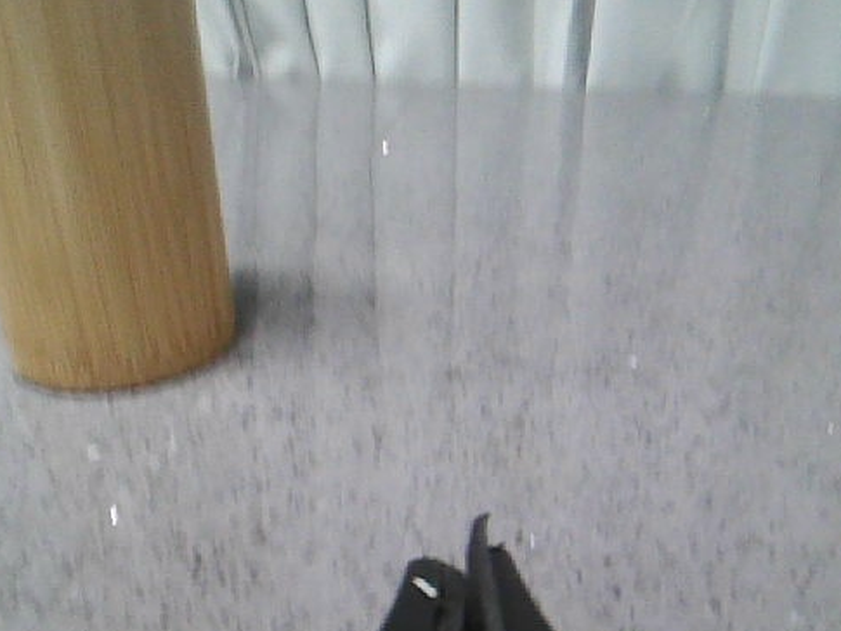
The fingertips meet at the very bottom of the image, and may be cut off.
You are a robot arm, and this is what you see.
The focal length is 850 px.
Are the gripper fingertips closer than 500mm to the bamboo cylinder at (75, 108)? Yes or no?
Yes.
